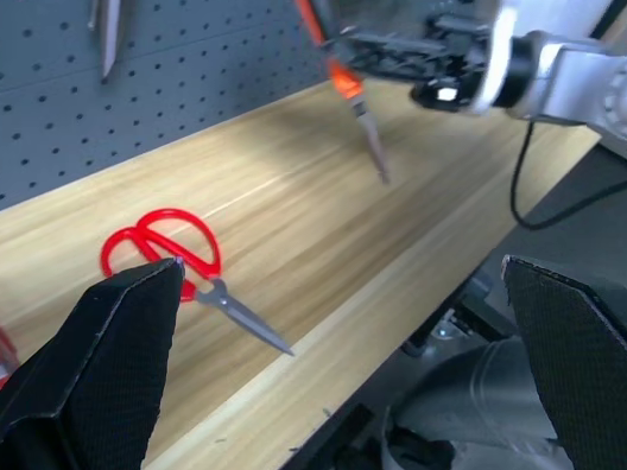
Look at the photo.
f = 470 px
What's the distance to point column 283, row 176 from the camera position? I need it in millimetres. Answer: Roughly 449 millimetres
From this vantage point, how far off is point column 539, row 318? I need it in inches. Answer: Roughly 4 inches
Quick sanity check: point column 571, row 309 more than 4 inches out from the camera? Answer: No
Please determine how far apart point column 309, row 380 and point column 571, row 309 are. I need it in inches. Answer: Roughly 10 inches
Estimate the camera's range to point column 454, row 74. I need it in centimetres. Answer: Roughly 32 centimetres
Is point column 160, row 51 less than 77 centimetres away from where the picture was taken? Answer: Yes
